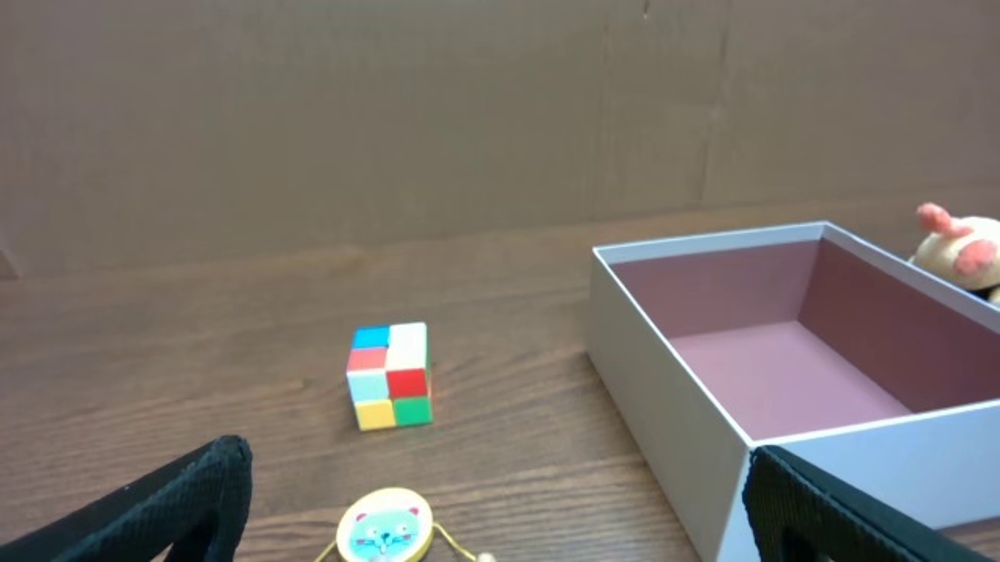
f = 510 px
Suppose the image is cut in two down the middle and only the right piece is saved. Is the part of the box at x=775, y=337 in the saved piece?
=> yes
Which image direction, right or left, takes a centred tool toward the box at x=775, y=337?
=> right
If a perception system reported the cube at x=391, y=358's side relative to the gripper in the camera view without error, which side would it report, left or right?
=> left
